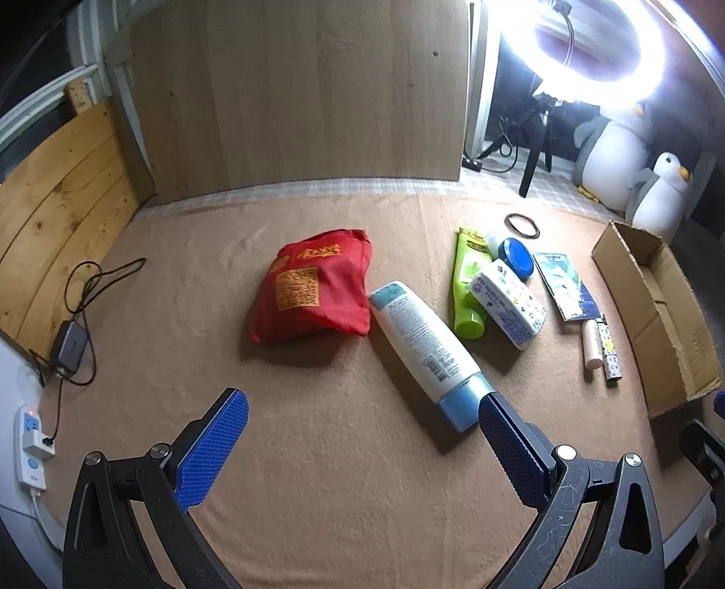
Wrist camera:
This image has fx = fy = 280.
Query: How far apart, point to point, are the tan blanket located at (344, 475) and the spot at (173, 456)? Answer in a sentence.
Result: The distance separating the tan blanket located at (344, 475) and the spot at (173, 456) is roughly 14.2cm.
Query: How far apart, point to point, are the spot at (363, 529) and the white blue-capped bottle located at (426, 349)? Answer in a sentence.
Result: The distance separating the spot at (363, 529) and the white blue-capped bottle located at (426, 349) is roughly 14.2cm.
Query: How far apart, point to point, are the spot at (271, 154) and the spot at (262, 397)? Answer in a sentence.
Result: The distance separating the spot at (271, 154) and the spot at (262, 397) is roughly 34.8cm.
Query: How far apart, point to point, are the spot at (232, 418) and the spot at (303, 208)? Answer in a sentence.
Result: The distance separating the spot at (232, 418) and the spot at (303, 208) is roughly 31.0cm.
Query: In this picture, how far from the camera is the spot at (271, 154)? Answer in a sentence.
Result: In camera coordinates, the spot at (271, 154) has a depth of 36.1cm.
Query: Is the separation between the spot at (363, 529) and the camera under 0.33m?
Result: Yes.
